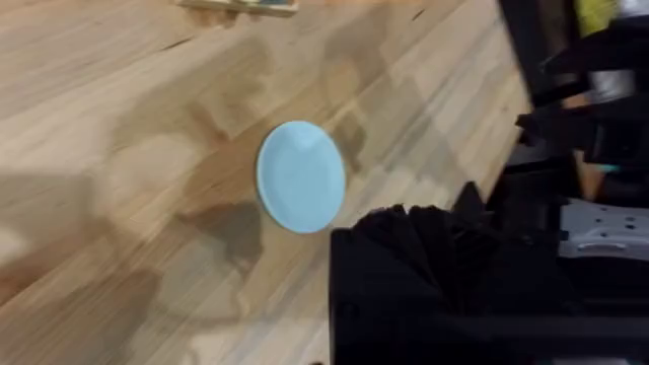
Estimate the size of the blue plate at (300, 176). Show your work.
Actual size ≈ 11.6 cm
Opposite edges: (300, 121), (300, 233)
Size in the image = 233 - 121 = 112 px
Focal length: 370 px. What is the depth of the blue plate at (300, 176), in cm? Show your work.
Distance from the camera = focal length * actual size / size in the image = 370 * 11.6 / 112 = 38.3 cm
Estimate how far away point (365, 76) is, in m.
0.473
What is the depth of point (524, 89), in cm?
85.9
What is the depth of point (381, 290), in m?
0.132
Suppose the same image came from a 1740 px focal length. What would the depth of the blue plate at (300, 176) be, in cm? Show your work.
Distance from the camera = focal length * actual size / size in the image = 1740 * 11.6 / 112 = 180.2 cm
